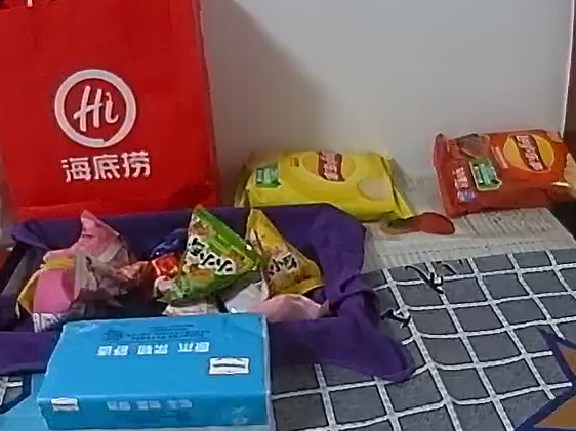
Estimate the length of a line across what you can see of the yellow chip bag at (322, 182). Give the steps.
Actual size: about 17.0 cm
Edges: (244, 175), (396, 189)
Size in pixels = sqrt((396 - 244)^2 + (189 - 175)^2) = 153 px
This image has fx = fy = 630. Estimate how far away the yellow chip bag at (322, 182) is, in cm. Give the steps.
Depth = focal length * actual size / size in pixels = 630 * 17.0 / 153 = 70.0 cm
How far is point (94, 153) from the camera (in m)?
0.637
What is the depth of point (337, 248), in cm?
57.8
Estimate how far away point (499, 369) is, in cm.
46.5
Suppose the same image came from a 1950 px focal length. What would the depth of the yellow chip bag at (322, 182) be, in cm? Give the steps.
Depth = focal length * actual size / size in pixels = 1950 * 17.0 / 153 = 216.7 cm
